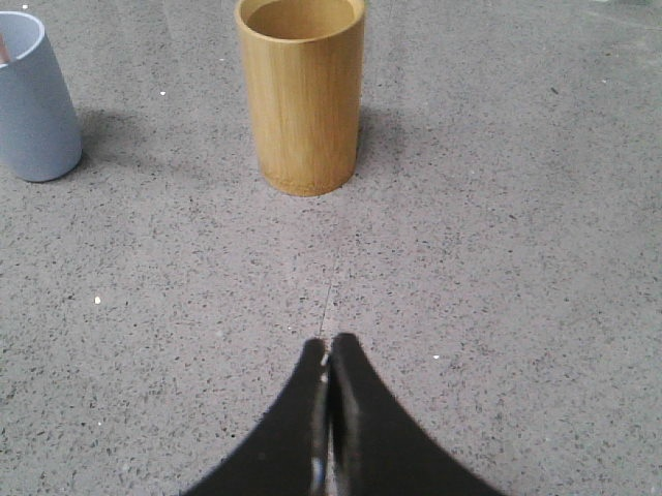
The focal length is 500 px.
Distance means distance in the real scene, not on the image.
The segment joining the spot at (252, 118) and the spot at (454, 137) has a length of 7 in.
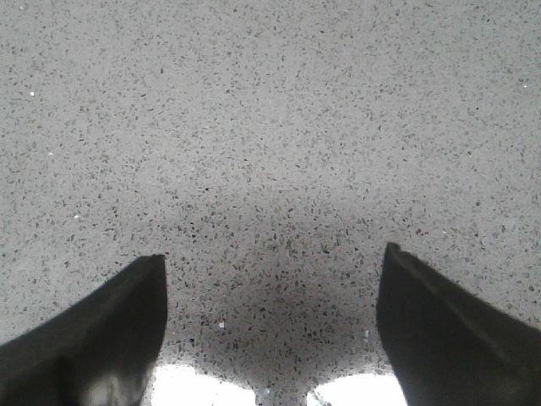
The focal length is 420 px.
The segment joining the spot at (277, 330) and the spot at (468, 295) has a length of 6 in.
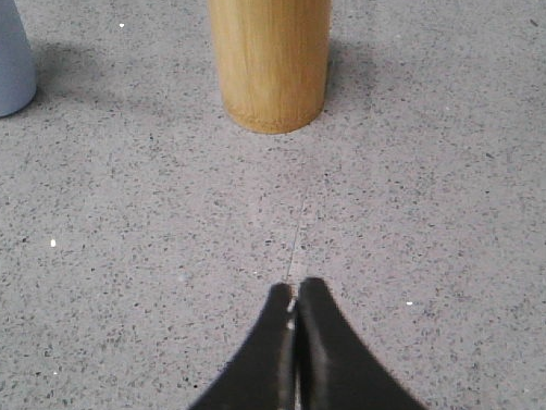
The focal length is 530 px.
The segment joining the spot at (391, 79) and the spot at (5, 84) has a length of 11 in.
